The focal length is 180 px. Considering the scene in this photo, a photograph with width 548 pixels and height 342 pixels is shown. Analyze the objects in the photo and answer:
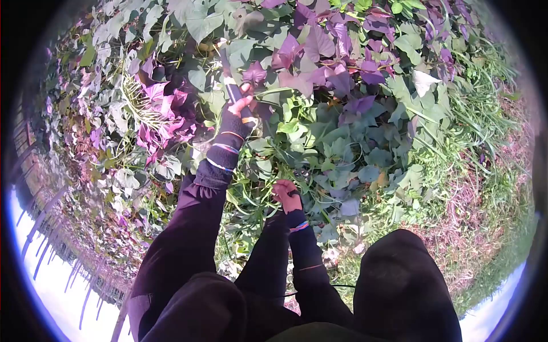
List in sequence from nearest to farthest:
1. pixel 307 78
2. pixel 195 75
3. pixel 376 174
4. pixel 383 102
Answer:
pixel 307 78, pixel 195 75, pixel 383 102, pixel 376 174

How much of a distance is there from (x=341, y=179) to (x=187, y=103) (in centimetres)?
64.2

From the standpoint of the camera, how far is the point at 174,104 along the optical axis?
431mm

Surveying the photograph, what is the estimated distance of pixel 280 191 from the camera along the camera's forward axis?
1.531ft

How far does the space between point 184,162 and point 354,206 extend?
2.362ft

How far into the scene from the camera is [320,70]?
370mm

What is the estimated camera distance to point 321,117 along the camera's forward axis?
50.2cm

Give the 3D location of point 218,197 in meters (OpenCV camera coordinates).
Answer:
(-0.125, 0.046, 0.350)

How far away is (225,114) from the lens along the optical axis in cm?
36.1

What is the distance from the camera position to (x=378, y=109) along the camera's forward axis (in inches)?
19.45

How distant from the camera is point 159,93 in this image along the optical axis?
0.431 metres

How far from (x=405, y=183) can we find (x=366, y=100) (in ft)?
1.607

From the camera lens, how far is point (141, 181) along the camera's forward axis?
0.623 m

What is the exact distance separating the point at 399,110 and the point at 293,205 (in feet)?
1.571

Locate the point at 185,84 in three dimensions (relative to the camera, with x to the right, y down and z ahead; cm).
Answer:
(-32.8, -32.4, 50.0)

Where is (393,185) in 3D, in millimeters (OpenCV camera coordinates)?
(506, 48, 652)

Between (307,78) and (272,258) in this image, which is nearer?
(307,78)

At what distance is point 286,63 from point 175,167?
55.8 cm

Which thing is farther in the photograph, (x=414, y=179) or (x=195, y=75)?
(x=414, y=179)

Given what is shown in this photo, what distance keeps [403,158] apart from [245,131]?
0.668m

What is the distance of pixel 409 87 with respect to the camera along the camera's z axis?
42.8 cm

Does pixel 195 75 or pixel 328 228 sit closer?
pixel 195 75

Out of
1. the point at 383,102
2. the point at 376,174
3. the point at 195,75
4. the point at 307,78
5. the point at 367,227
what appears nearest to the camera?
the point at 307,78
